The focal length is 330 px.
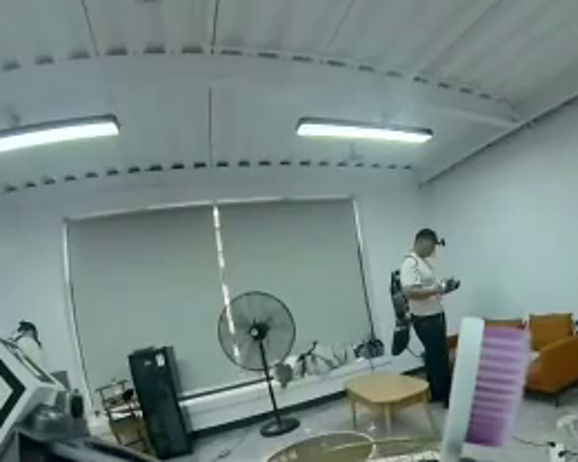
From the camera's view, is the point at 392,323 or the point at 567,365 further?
the point at 392,323

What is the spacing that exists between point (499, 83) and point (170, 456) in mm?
4572

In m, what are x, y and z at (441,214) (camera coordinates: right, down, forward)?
(1.951, -0.278, 4.164)

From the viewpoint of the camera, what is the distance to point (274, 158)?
407.1 cm

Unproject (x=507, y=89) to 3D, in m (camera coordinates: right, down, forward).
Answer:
(1.803, -1.384, 2.537)

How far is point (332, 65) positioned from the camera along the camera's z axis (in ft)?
7.936

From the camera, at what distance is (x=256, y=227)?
4236 mm

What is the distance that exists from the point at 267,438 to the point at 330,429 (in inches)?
25.05

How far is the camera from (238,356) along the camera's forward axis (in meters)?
3.616

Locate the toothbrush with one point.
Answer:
(472,378)

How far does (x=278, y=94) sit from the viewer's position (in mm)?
2787

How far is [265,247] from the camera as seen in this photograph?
4200mm

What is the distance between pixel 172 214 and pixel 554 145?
4085 millimetres

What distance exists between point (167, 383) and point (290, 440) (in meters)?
1.276

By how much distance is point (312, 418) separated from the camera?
324.2 cm

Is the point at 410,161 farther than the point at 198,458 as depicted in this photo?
Yes

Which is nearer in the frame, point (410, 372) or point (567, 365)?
point (567, 365)

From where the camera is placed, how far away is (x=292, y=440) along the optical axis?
280.9 centimetres
